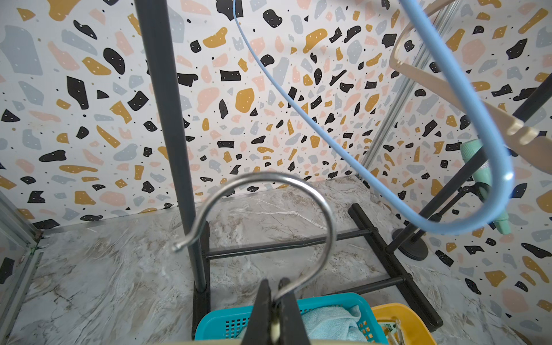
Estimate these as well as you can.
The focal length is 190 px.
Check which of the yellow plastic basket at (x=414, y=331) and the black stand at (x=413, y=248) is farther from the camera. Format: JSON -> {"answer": "black stand"}
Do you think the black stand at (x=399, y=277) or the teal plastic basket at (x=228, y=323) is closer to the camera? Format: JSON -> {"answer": "teal plastic basket"}
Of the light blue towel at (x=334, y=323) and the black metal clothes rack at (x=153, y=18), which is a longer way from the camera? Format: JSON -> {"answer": "light blue towel"}
